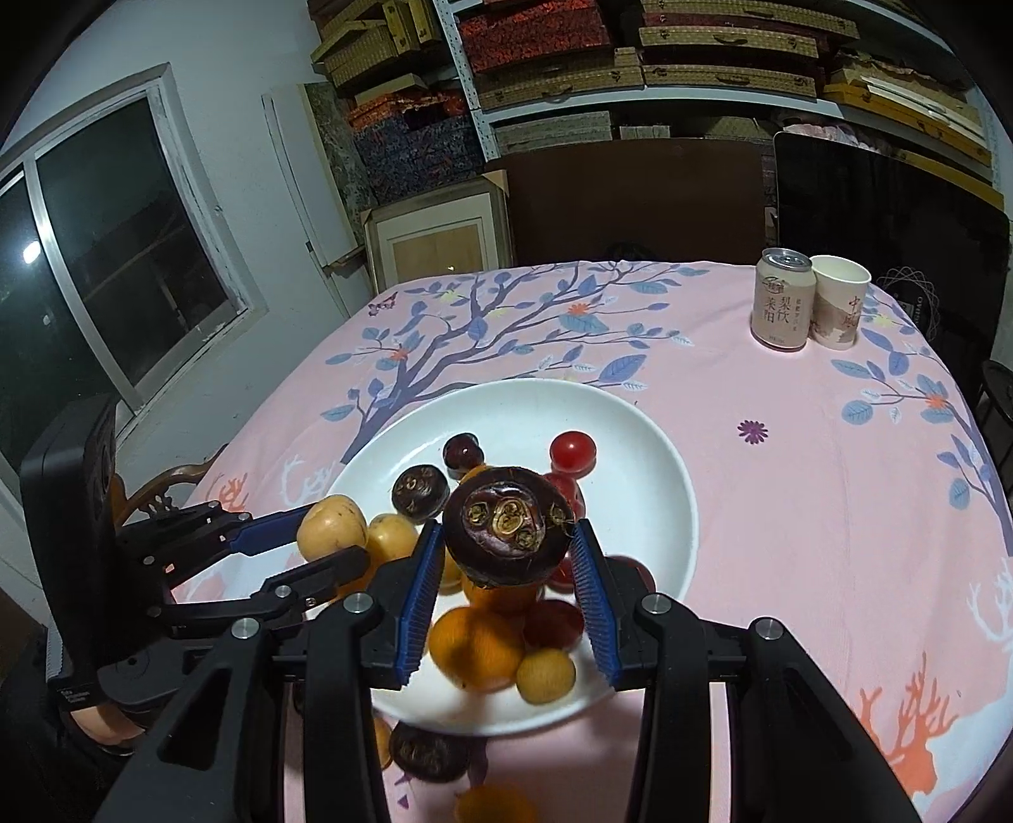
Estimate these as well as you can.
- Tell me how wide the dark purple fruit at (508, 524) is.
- 1.6 inches
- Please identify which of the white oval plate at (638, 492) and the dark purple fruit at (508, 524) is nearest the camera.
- the dark purple fruit
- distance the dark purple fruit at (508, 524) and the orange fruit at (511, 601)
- 3.3 inches
